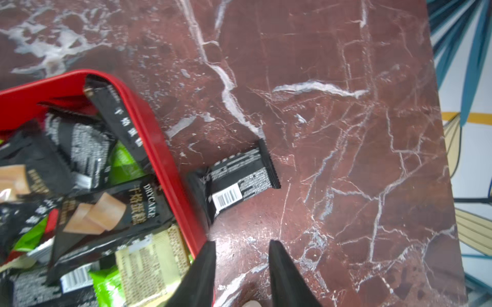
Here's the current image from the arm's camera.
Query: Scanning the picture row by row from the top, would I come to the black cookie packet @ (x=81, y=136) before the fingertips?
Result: Yes.
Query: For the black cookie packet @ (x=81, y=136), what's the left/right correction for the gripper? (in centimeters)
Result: Approximately 11.3 centimetres to the left.
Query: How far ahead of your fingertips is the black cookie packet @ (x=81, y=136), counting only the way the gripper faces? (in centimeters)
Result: The black cookie packet @ (x=81, y=136) is 4.8 centimetres ahead.
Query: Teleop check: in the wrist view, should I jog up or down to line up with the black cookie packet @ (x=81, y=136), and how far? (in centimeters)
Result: You need 4.2 centimetres up.
